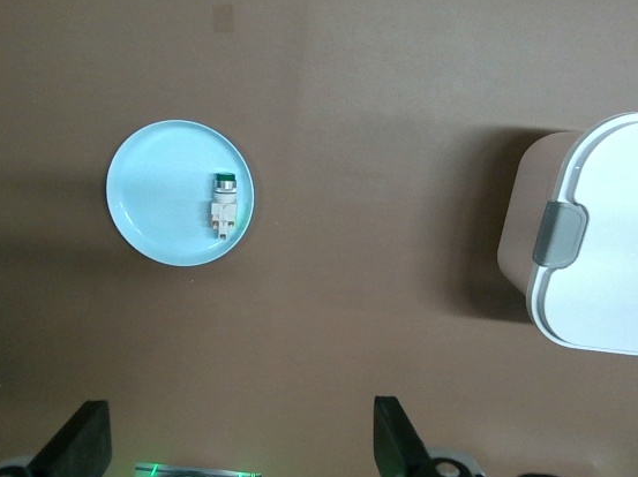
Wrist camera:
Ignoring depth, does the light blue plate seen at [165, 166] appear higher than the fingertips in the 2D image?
yes
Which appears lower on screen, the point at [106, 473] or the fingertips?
the point at [106, 473]
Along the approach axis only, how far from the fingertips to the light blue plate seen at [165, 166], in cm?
41.2 centimetres
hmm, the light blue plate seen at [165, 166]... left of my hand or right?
left
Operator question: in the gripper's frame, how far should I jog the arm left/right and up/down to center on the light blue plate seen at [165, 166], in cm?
left: 12.6 centimetres, up: 11.9 centimetres
